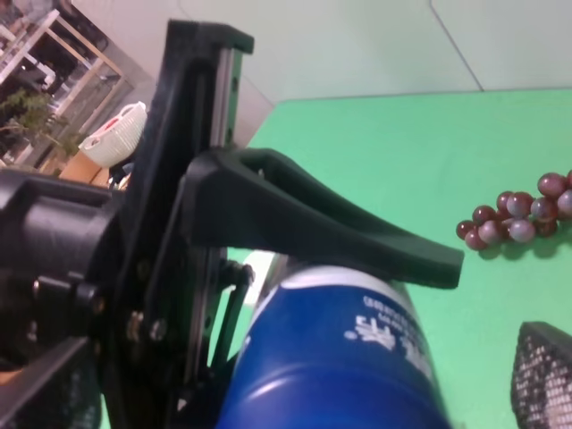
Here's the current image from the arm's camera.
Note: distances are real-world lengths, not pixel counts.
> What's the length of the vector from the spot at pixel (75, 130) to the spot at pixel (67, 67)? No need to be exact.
0.5 meters.
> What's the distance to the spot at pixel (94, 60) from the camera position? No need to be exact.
4.1 meters.
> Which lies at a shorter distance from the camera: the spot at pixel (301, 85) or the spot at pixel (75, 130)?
The spot at pixel (301, 85).
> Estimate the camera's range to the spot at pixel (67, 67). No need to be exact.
4.0 meters.
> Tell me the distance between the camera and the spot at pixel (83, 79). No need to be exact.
4.1 meters.
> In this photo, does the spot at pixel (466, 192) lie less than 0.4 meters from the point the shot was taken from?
Nope.
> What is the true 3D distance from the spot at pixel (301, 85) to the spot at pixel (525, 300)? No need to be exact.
0.5 meters.
